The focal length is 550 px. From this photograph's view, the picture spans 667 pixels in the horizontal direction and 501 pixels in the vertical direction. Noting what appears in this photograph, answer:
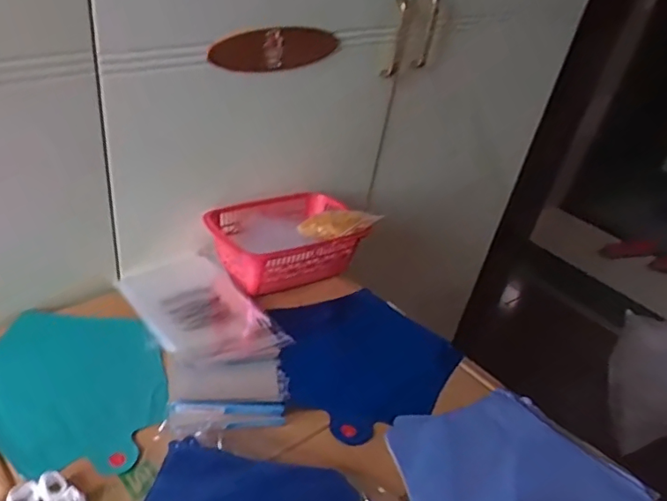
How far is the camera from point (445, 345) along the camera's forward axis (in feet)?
2.445

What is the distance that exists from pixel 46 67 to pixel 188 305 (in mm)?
308

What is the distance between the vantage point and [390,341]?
79.3 cm

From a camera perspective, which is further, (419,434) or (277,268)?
(277,268)

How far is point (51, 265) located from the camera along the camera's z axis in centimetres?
65.8

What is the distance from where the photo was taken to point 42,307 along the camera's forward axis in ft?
2.169

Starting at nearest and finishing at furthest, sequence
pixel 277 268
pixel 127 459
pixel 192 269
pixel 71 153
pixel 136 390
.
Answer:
pixel 127 459
pixel 136 390
pixel 71 153
pixel 277 268
pixel 192 269

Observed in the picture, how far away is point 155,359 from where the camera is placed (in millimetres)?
598

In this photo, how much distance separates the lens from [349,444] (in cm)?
55.3

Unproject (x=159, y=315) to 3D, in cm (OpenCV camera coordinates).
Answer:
(-21.9, 8.1, 66.7)

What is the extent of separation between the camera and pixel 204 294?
70.5cm

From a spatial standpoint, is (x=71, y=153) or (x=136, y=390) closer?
(x=136, y=390)

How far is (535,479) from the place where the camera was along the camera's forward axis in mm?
562

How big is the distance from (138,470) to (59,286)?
303mm

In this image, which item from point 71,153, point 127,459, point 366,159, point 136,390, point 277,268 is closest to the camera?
point 127,459

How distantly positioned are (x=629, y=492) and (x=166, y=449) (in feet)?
1.528

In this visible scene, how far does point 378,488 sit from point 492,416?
17.0 cm

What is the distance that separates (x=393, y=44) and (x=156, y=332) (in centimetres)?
52.6

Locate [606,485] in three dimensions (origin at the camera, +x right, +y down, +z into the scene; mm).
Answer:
(274, 240, 581)

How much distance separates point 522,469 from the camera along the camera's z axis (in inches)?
22.36

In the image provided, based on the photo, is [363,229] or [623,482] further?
[363,229]

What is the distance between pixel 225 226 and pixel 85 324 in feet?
0.792

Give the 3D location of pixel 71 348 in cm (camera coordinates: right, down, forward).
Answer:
(-31.2, 11.6, 61.4)
